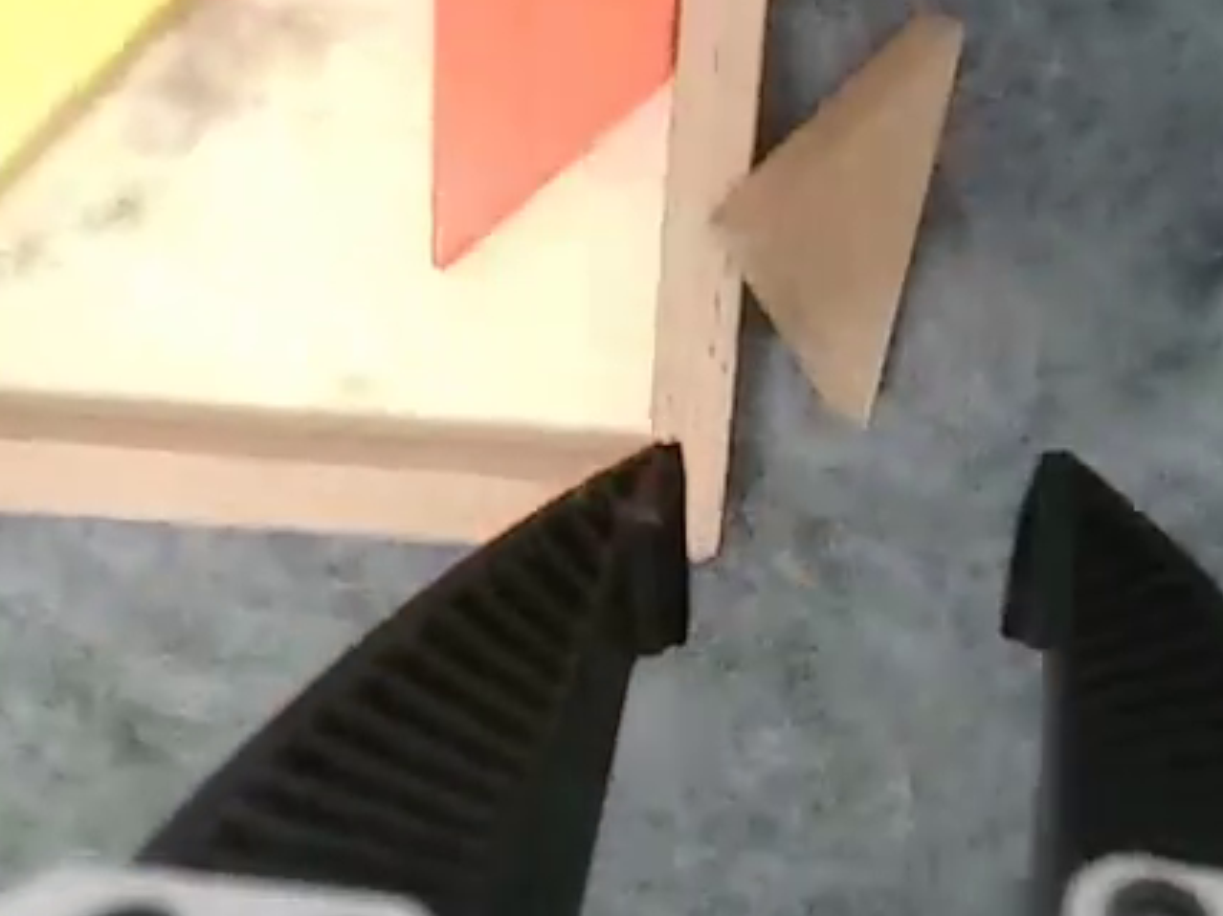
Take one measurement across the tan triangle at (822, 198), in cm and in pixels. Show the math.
Actual size ≈ 2.1 cm
Edges: (743, 179), (918, 223)
Size in pixels = √((918 - 743)² + (223 - 179)²) = 180 px
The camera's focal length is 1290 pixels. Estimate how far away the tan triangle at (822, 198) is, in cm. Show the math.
Distance = focal length × actual size / size in pixels = 1290 × 2.1 / 180 = 15.1 cm
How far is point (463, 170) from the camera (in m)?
0.14
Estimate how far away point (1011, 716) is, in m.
0.17
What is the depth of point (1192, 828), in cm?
8.2
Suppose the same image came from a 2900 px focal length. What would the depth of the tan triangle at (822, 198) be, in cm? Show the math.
Distance = focal length × actual size / size in pixels = 2900 × 2.1 / 180 = 33.8 cm
